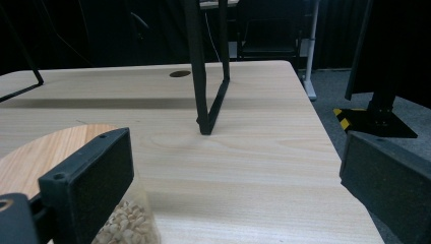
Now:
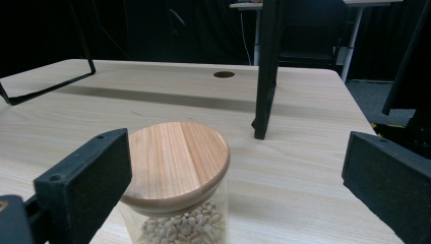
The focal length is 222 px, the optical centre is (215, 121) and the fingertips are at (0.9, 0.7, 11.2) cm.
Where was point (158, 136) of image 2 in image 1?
[56, 142]
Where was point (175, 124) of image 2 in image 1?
[81, 127]
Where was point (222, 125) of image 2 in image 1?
[170, 125]
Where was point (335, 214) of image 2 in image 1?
[272, 200]
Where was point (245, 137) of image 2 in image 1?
[192, 134]
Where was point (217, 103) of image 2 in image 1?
[168, 103]
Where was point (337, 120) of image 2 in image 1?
[285, 108]
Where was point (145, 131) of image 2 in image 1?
[45, 139]
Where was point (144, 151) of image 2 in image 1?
[33, 161]
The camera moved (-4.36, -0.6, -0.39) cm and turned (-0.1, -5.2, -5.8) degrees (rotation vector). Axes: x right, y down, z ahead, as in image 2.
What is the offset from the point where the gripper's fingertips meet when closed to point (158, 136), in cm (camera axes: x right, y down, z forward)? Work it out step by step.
In image 1: (56, 142)
Lens distortion: small
With the camera's turn undone = (56, 142) rotated by (0.1, 5.2, 5.8) degrees = (84, 126)
Disparity in x = 84 - 158 = -74 px
Pixels from centre = 84 - 215 = -131 px
Depth = (focal length * move right - pixels from centre * move ahead) / disparity = (222 * (-4.36) - (-131) * (-0.39)) / (-74) = (-967.92 - 51.09) / (-74) = -1019.01 / (-74) = 13.8 cm
Right of the camera = (x - centre x) * depth / focal length = (158 - 215) * 13.8 / 222 = -3.5 cm
Down from the camera = (y - centre y) * depth / focal length = (136 - 121) * 13.8 / 222 = 0.9 cm
From the fingertips = (right, down, depth) - fingertips = (-3.5, 0.9, 13.8) - (0.9, 0.7, 11.2) = (-4.4, 0.2, 2.6) cm
If I closed now, would that point be between the fingertips? no
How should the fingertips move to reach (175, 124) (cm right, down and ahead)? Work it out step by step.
In image 1: (81, 127)
Lens distortion: small
With the camera's turn undone = (81, 127) rotated by (0.1, 5.2, 5.8) degrees = (107, 114)
Disparity in x = 107 - 175 = -68 px
Pixels from centre = 107 - 215 = -108 px
Depth = (focal length * move right - pixels from centre * move ahead) / disparity = (222 * (-4.36) - (-108) * (-0.39)) / (-68) = (-967.92 - 42.12) / (-68) = -1010.04 / (-68) = 14.9 cm
Right of the camera = (x - centre x) * depth / focal length = (175 - 215) * 14.9 / 222 = -2.7 cm
Down from the camera = (y - centre y) * depth / focal length = (124 - 121) * 14.9 / 222 = 0.2 cm
From the fingertips = (right, down, depth) - fingertips = (-2.7, 0.2, 14.9) - (0.9, 0.7, 11.2) = (-3.6, -0.5, 3.7) cm
If I closed now, would that point be between the fingertips? no
